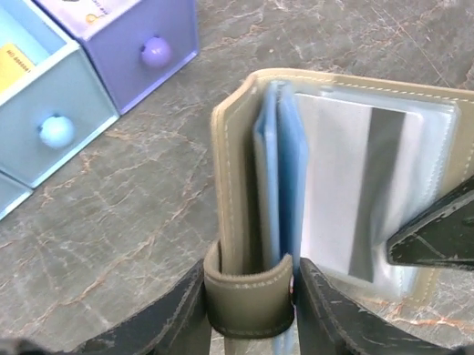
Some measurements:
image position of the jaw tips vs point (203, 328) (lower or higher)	Higher
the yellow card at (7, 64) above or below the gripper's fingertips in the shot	Above
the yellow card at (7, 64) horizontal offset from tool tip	Left: 17 cm
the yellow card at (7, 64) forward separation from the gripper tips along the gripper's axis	17 cm
